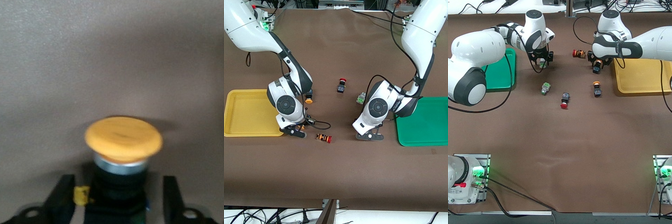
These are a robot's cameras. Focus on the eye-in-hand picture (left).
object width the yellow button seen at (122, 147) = 3.8 cm
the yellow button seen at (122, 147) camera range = 12.5 cm
